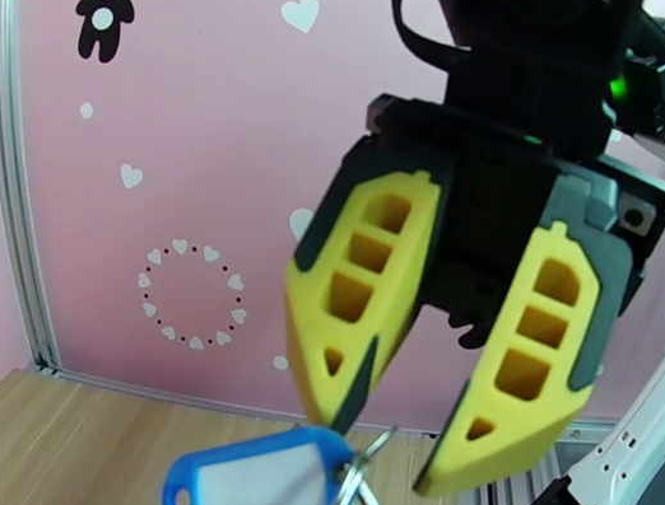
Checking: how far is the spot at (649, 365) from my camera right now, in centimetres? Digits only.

67.2

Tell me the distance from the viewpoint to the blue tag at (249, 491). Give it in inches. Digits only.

3.8

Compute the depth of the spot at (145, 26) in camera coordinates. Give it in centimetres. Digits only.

62.5

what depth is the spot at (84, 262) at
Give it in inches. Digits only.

30.0

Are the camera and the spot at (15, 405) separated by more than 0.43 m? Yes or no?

Yes.

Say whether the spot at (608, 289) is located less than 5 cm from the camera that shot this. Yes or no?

No.

